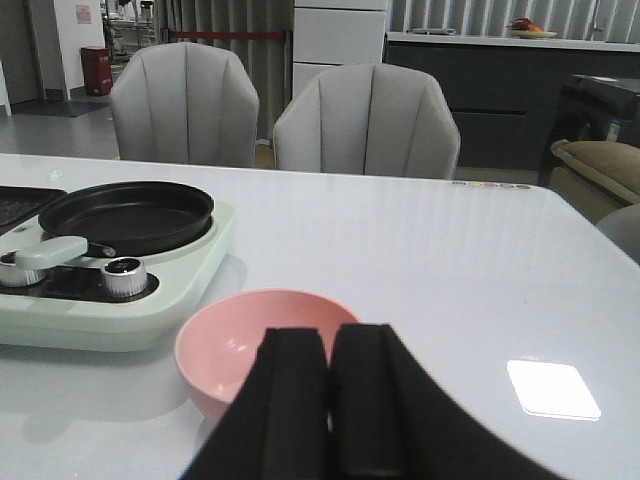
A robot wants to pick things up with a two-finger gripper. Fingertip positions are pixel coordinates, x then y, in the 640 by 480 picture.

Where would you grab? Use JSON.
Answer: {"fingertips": [[74, 287], [174, 275]]}

